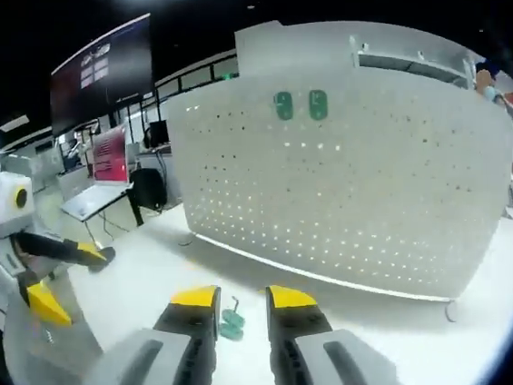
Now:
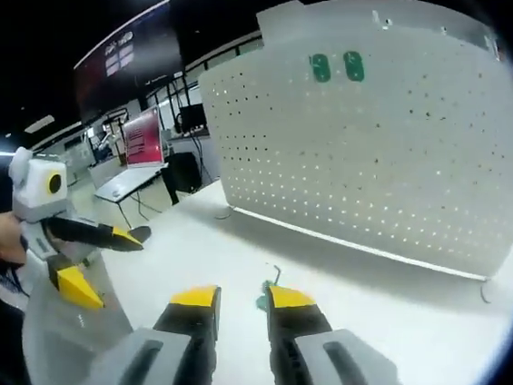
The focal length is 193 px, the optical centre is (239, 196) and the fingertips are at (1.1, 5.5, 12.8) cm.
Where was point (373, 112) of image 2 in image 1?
[335, 149]
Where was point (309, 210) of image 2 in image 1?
[267, 241]
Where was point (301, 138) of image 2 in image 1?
[262, 170]
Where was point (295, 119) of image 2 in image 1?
[256, 153]
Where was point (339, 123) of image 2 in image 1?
[300, 159]
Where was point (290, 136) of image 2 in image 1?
[250, 169]
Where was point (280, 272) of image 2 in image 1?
[238, 302]
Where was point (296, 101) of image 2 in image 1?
[259, 135]
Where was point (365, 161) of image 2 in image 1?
[324, 196]
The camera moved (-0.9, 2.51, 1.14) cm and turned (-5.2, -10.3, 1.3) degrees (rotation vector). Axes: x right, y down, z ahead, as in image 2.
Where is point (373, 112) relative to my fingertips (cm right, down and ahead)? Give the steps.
Same point in image 1: (335, 149)
Lens distortion: too large to triangulate
Depth by eye ≈ 19.7 cm
Right of the camera ≈ 18.3 cm
Down from the camera ≈ -11.6 cm
From the fingertips = (right, down, depth) - fingertips = (18.3, -11.6, 19.7) - (1.1, 5.5, 12.8) = (17.2, -17.1, 6.9) cm
Between the fingers? no
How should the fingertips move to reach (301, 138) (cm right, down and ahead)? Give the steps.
Same point in image 1: (262, 170)
Lens distortion: too large to triangulate
Depth by eye ≈ 30.0 cm
Right of the camera ≈ 10.4 cm
Down from the camera ≈ -9.8 cm
From the fingertips = (right, down, depth) - fingertips = (10.4, -9.8, 30.0) - (1.1, 5.5, 12.8) = (9.3, -15.3, 17.2) cm
Between the fingers? no
